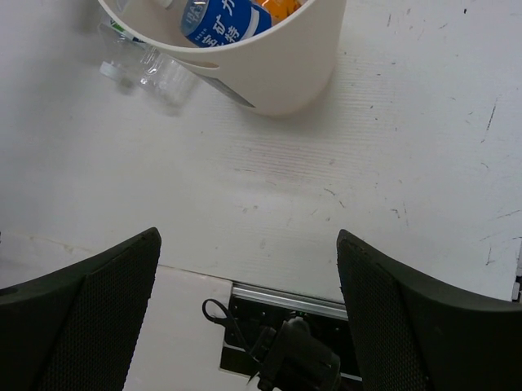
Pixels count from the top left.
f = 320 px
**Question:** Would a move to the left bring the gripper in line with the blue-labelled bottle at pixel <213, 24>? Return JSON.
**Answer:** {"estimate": true}

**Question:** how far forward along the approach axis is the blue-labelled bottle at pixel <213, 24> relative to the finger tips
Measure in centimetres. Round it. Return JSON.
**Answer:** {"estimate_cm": 22}

